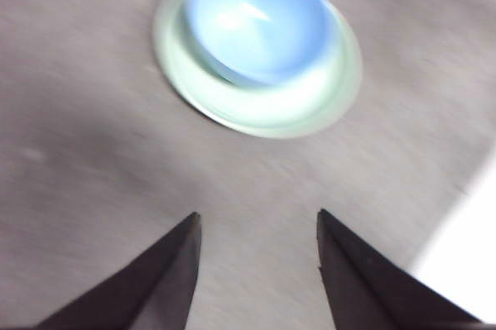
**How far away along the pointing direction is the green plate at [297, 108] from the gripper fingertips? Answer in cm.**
26.3cm

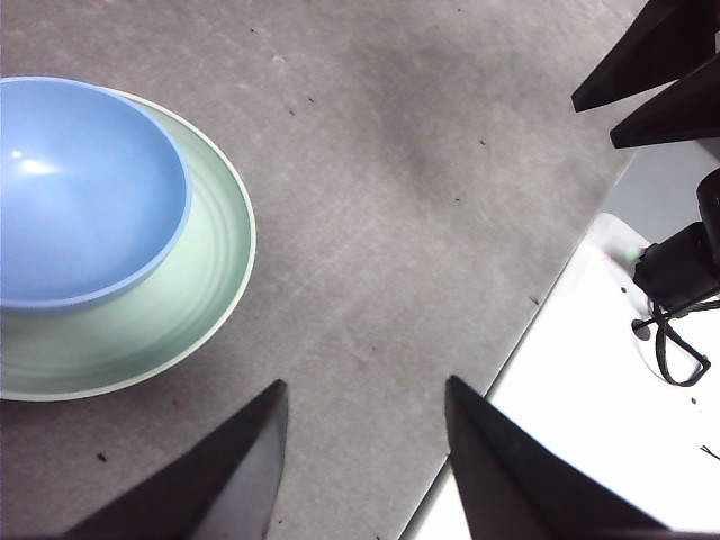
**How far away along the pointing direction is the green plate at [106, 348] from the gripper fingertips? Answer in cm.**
11.6cm

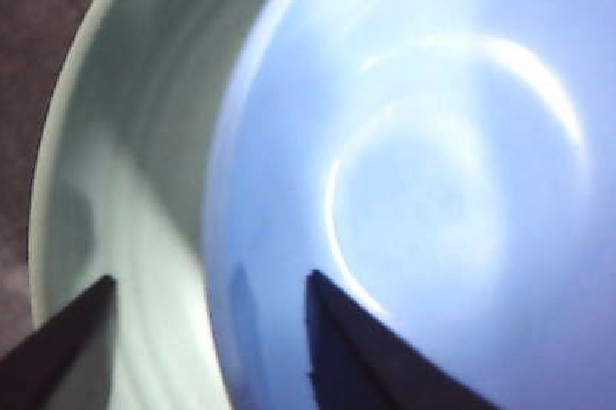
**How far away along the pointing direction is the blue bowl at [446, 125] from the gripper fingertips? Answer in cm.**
4.3cm

